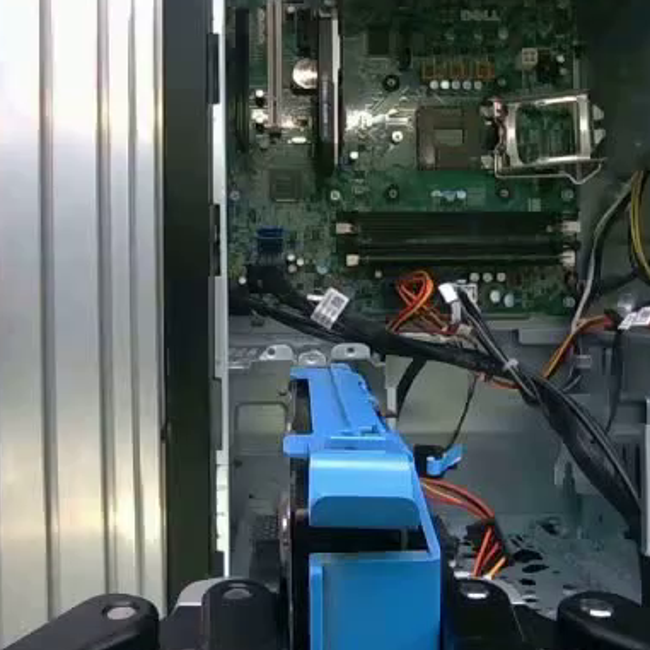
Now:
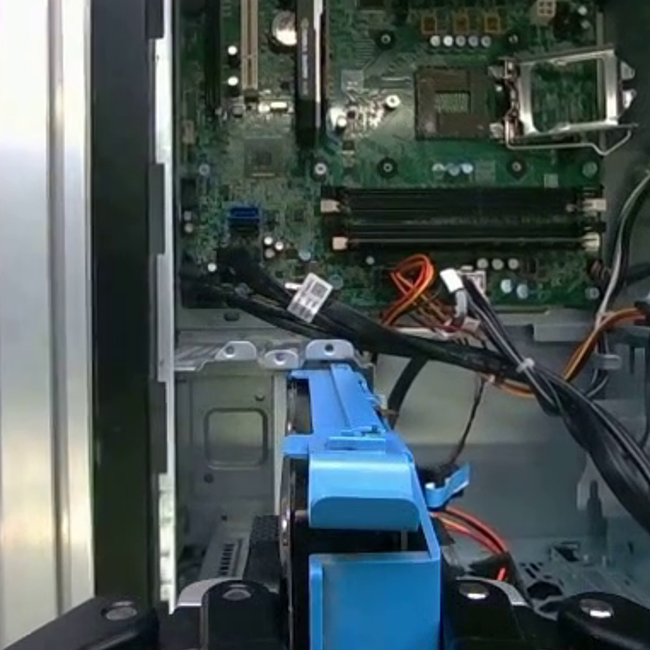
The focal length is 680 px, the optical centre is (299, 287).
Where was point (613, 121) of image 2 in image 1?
[586, 156]
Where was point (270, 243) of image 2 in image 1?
[292, 259]
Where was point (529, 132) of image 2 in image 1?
[515, 164]
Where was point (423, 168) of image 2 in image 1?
[424, 193]
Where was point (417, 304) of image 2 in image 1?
[419, 313]
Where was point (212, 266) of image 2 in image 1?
[242, 280]
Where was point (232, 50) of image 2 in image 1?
[260, 93]
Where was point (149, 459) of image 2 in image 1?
[209, 439]
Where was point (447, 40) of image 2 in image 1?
[444, 83]
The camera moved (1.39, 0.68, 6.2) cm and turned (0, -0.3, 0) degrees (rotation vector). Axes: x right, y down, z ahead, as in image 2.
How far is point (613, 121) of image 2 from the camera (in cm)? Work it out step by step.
In image 1: (586, 156)
Lens distortion: small
With the camera's turn undone = (586, 156) rotated by (0, 0.3, 0) degrees = (590, 156)
Disparity in y = 156 - 121 = 35 px
Pixels from centre = 156 - 287 = -131 px
Depth = (focal length × move down - pixels from centre × move ahead) / disparity = (680 × 0.68 - (-131) × 6.2) / 35 = (462.4 - (-812.2)) / 35 = 1274.6 / 35 = 36.4 cm
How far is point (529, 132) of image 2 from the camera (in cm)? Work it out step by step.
In image 1: (515, 164)
Lens distortion: small
With the camera's turn undone = (515, 164) rotated by (0, 0.3, 0) degrees = (519, 164)
Disparity in y = 164 - 132 = 32 px
Pixels from centre = 164 - 287 = -123 px
Depth = (focal length × move down - pixels from centre × move ahead) / disparity = (680 × 0.68 - (-123) × 6.2) / 32 = (462.4 - (-762.6)) / 32 = 1225 / 32 = 38.3 cm
